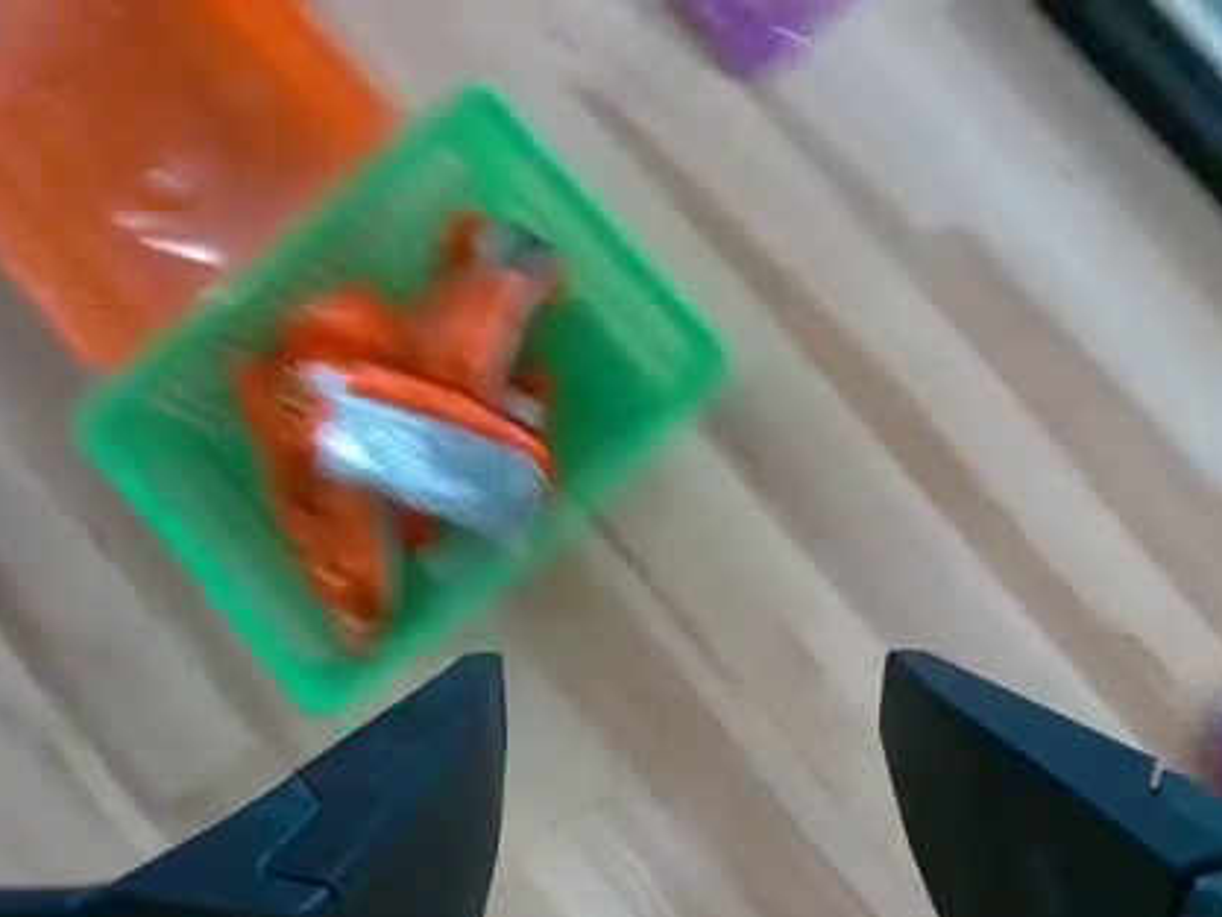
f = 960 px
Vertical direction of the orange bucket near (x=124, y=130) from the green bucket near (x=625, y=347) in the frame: up
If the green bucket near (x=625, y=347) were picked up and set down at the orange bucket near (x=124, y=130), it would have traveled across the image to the left.
